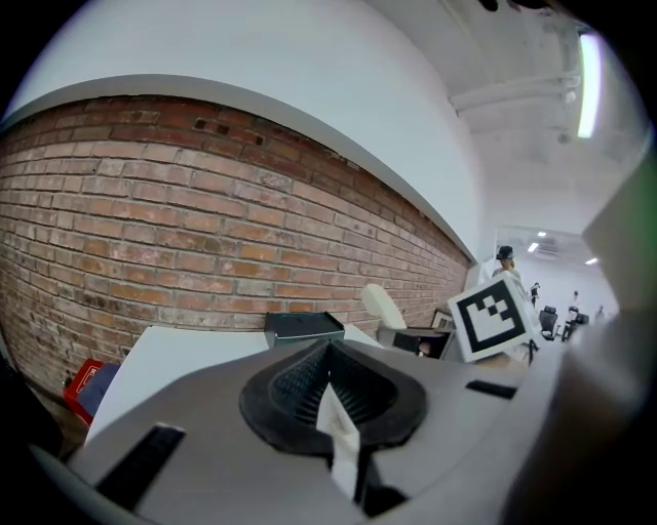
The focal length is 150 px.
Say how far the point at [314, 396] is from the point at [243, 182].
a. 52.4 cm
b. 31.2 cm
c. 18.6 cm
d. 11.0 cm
a
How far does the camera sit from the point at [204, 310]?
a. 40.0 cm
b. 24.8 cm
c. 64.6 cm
a
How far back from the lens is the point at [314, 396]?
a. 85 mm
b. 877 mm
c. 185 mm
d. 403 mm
a
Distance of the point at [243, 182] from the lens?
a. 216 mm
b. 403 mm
b
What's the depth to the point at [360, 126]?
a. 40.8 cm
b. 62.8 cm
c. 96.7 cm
a
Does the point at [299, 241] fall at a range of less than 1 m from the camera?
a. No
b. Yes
b
